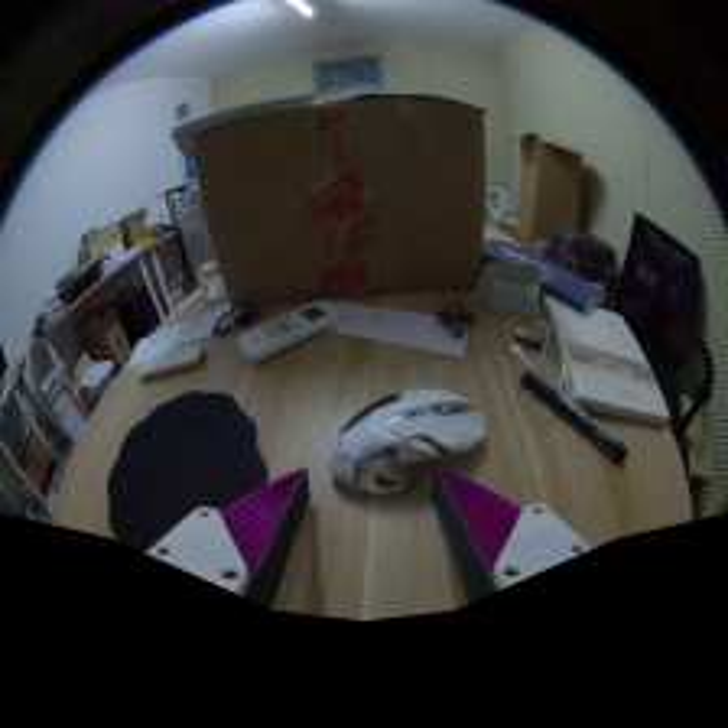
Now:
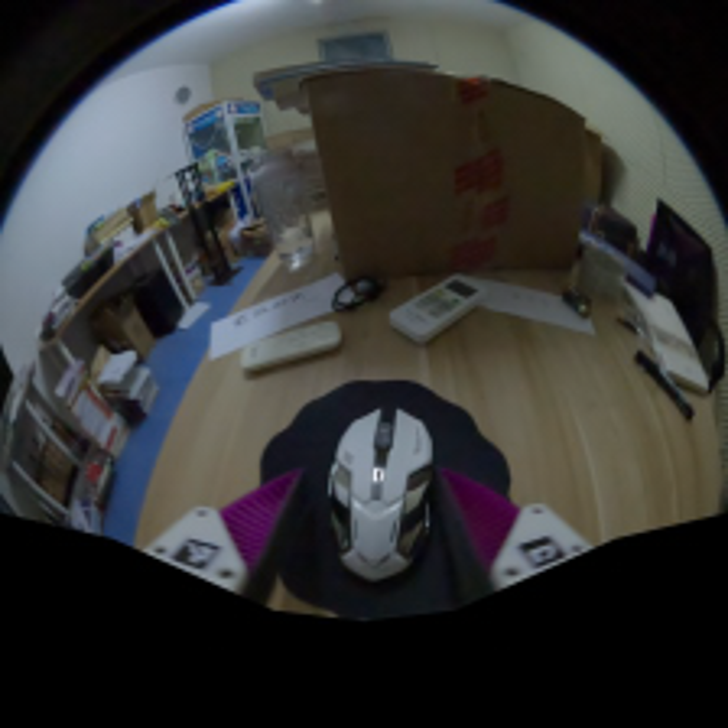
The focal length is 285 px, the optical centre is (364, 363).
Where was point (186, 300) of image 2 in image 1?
[166, 319]
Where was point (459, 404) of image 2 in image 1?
[253, 418]
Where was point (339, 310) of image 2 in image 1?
[215, 333]
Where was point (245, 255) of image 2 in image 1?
hidden
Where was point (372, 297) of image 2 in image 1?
[242, 322]
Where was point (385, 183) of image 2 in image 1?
[251, 220]
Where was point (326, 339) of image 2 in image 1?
[189, 356]
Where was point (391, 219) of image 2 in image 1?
[260, 252]
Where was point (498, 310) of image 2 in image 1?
[347, 333]
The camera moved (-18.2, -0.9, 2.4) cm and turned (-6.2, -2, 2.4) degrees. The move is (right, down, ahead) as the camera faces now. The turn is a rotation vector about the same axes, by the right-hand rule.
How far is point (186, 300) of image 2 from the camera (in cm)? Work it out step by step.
In image 1: (166, 319)
Lens distortion: too large to triangulate
Estimated depth ~ 196.9 cm
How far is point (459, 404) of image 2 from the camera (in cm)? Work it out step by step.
In image 1: (253, 418)
Lens distortion: too large to triangulate
Estimated depth ~ 24.5 cm
